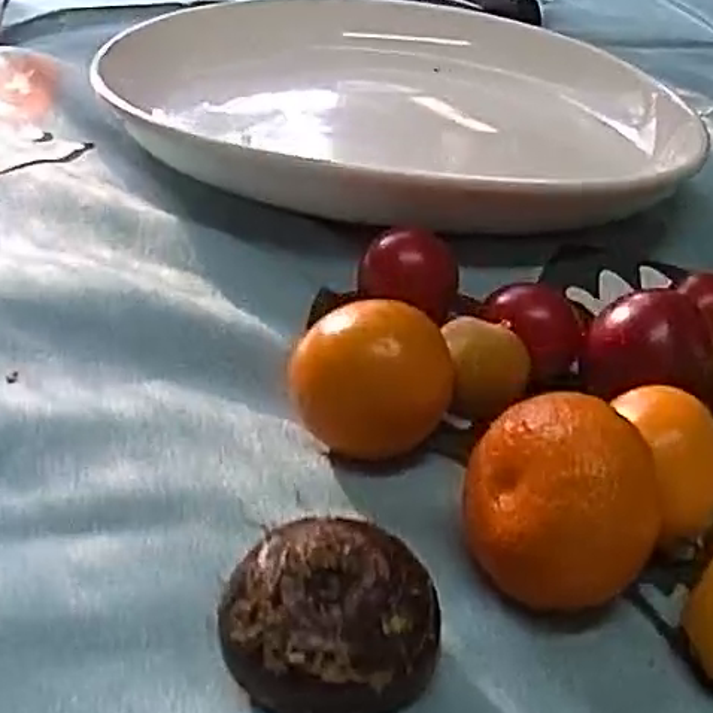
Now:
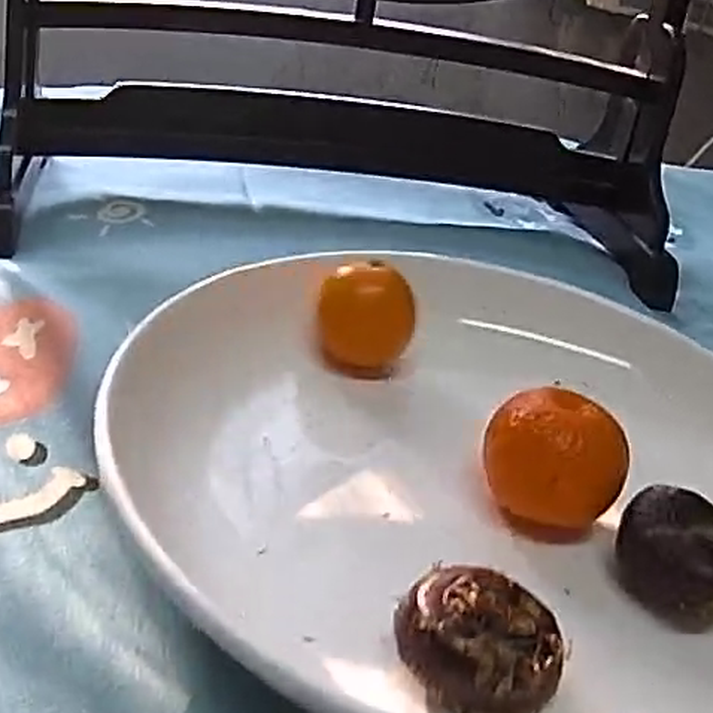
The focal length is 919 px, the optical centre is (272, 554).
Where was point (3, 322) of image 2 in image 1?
[2, 77]
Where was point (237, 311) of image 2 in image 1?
[181, 35]
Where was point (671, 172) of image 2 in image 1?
out of view
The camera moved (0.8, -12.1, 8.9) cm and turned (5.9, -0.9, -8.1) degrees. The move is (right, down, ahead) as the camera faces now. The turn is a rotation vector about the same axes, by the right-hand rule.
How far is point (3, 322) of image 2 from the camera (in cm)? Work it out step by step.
Match in image 1: (2, 77)
Lens distortion: too large to triangulate
Depth ≈ 33.4 cm
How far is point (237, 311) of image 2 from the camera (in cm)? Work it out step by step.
Match in image 1: (181, 35)
Lens distortion: too large to triangulate
Depth ≈ 32.1 cm
